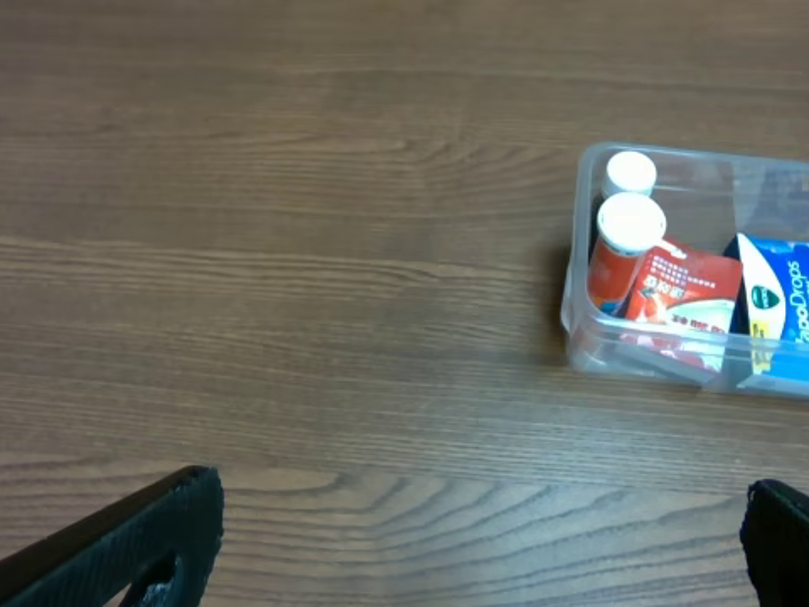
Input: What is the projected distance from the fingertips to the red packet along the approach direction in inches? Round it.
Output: 11
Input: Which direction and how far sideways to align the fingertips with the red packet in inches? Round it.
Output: right by 6
